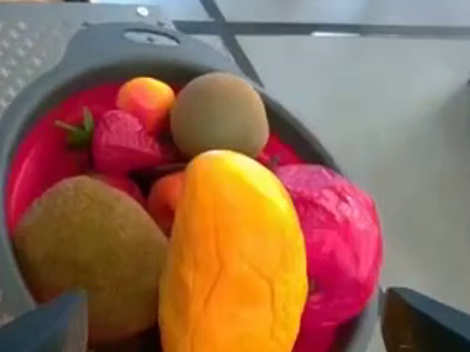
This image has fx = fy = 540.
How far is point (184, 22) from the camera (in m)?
1.983
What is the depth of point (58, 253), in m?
0.210
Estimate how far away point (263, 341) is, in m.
0.194
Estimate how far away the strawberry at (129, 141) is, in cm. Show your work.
Physical size ≈ 2.9 cm
Opposite edges: (122, 110), (136, 168)
Size in the image = √((136 − 122)² + (168 − 110)²) = 60 px
Depth = focal length × physical size ÷ size in the image = 540 × 2.9 ÷ 60 = 26.1 cm
